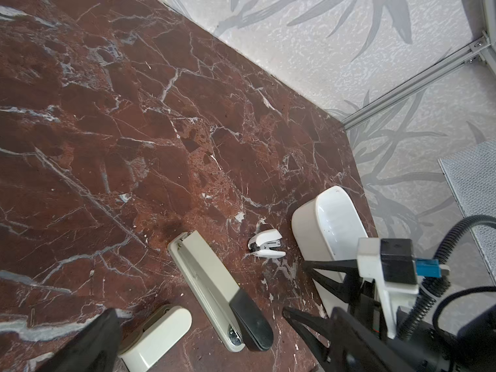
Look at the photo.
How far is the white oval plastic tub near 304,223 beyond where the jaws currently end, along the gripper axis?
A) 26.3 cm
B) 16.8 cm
A)
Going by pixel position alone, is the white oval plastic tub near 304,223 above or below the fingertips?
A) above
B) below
A)
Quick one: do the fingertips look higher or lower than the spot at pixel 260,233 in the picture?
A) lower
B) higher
A)
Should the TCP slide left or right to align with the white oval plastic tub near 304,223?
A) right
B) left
A)
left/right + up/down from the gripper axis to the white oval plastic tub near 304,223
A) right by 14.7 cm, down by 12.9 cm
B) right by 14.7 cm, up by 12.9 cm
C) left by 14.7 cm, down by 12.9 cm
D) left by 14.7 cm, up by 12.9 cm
A)
